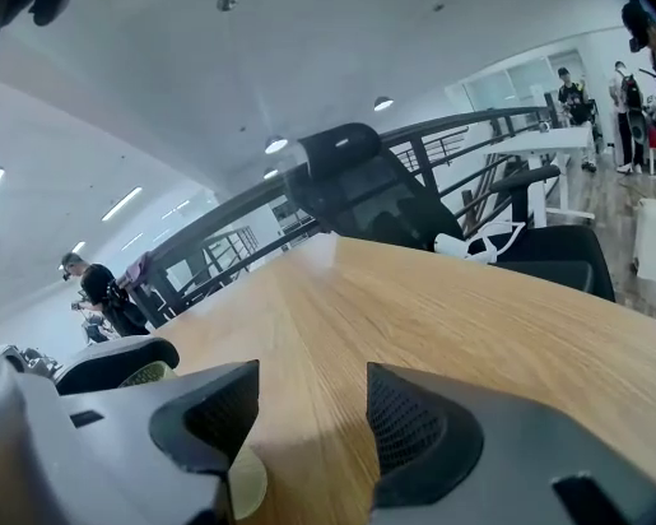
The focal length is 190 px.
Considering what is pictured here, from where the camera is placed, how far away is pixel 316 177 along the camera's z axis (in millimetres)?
629

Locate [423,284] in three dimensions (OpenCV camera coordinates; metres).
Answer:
(0.113, 0.025, 0.215)

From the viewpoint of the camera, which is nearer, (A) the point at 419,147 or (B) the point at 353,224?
(B) the point at 353,224

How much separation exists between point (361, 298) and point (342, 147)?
0.625 meters

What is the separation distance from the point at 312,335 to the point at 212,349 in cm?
20.5

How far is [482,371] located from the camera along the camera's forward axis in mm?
103

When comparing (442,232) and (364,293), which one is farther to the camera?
(442,232)

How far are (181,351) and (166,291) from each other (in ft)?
1.850

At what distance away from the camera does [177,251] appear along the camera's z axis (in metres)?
0.671

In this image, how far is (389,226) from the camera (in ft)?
2.122

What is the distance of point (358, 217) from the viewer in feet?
2.091

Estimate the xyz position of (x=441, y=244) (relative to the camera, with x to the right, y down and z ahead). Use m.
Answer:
(0.376, -0.064, 0.597)

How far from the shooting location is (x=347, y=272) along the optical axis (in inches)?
13.17

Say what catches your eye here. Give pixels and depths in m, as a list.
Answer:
- black office chair (370, 191): 0.691 m

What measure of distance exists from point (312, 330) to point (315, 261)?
0.807ft

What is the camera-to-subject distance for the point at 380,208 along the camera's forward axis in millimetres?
670

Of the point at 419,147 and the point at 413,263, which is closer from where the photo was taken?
the point at 413,263

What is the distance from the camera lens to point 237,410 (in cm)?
6.7
